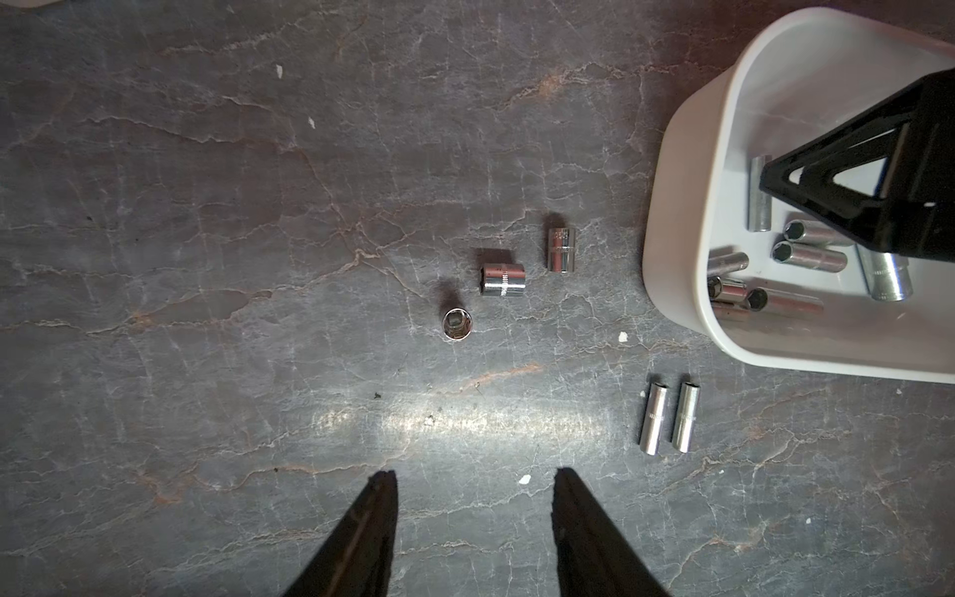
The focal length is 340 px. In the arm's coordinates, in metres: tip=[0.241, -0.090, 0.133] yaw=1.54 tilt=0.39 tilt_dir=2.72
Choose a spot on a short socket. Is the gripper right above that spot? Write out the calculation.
Short socket: at (502, 276)
Spot straight below the gripper: (444, 357)
Error right in the image ≈ 0.033 m
Error up in the image ≈ 0.050 m
Image right, in the arm's axes = (cos(yaw), sin(yaw)) = (cos(1.54), sin(1.54)) = (0.031, 1.000)
Image up, in the arm's axes = (-sin(yaw), cos(yaw)) = (-1.000, 0.031)
Move = error right · image right + error up · image up = 0.033 · (0.031, 1.000) + 0.050 · (-1.000, 0.031) = (-0.049, 0.035) m
New position = tip + move = (0.241, -0.090) + (-0.049, 0.035) = (0.192, -0.055) m
Length of the move = √((-0.049)² + 0.035²) = 0.060 m
Lined up (within 0.02 m)? 0.060 ≥ 0.02, so no
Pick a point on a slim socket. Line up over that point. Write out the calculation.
Slim socket: at (658, 390)
Spot straight below the gripper: (444, 357)
Error right in the image ≈ 0.150 m
Error up in the image ≈ -0.027 m
Image right, in the arm's axes = (cos(yaw), sin(yaw)) = (cos(1.54), sin(1.54)) = (0.031, 1.000)
Image up, in the arm's axes = (-sin(yaw), cos(yaw)) = (-1.000, 0.031)
Move = error right · image right + error up · image up = 0.150 · (0.031, 1.000) + (-0.027) · (-1.000, 0.031) = (0.032, 0.149) m
New position = tip + move = (0.241, -0.090) + (0.032, 0.149) = (0.273, 0.059) m
Length of the move = √(0.032² + 0.149²) = 0.152 m
Lined up to begin with (within 0.02 m)? 0.152 ≥ 0.02, so no
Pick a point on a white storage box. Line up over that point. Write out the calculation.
White storage box: at (827, 60)
Spot straight below the gripper: (444, 357)
Error right in the image ≈ 0.208 m
Error up in the image ≈ 0.160 m
Image right, in the arm's axes = (cos(yaw), sin(yaw)) = (cos(1.54), sin(1.54)) = (0.031, 1.000)
Image up, in the arm's axes = (-sin(yaw), cos(yaw)) = (-1.000, 0.031)
Move = error right · image right + error up · image up = 0.208 · (0.031, 1.000) + 0.160 · (-1.000, 0.031) = (-0.154, 0.213) m
New position = tip + move = (0.241, -0.090) + (-0.154, 0.213) = (0.087, 0.123) m
Length of the move = √((-0.154)² + 0.213²) = 0.263 m
Lined up to begin with (within 0.02 m)? 0.263 ≥ 0.02, so no
